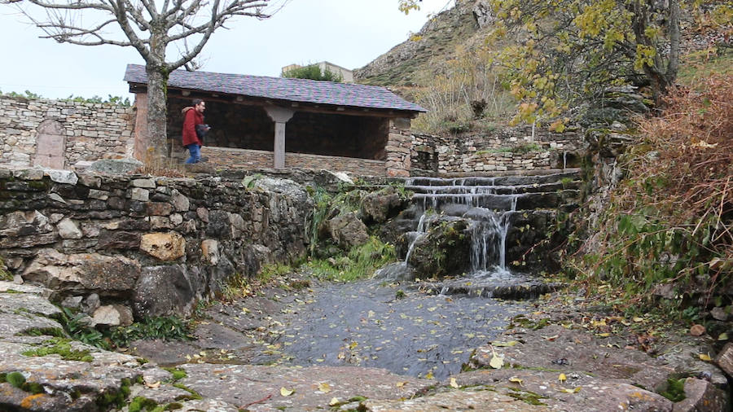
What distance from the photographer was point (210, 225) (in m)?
5.34

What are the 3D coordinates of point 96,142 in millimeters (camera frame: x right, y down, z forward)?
(-7193, -1682, 13445)

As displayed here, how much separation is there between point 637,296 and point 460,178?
779 centimetres

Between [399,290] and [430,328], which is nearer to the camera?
[430,328]

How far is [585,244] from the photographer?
4.76m

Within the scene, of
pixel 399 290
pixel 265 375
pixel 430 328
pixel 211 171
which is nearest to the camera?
pixel 265 375

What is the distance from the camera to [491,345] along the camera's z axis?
3682 mm

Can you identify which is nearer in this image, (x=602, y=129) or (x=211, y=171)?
(x=602, y=129)

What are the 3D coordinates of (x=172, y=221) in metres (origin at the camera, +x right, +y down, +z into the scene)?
(-1.80, 0.15, 4.66)

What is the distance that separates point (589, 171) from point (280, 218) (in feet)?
15.0

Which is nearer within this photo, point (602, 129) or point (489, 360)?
point (489, 360)

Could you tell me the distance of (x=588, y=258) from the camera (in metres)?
4.07

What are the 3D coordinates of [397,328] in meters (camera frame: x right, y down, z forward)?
(0.30, 1.21, 4.99)

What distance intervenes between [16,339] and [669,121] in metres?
4.35

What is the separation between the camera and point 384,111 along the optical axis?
45.8 feet

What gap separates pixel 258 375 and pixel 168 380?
517mm

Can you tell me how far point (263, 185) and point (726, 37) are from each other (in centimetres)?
661

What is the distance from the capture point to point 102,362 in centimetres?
240

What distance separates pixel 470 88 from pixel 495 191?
1134cm

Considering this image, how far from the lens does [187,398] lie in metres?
2.20

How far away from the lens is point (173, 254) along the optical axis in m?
4.55

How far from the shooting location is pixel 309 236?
345 inches

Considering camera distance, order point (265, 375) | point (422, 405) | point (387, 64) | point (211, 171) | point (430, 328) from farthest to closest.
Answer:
point (387, 64) > point (211, 171) > point (430, 328) > point (265, 375) > point (422, 405)
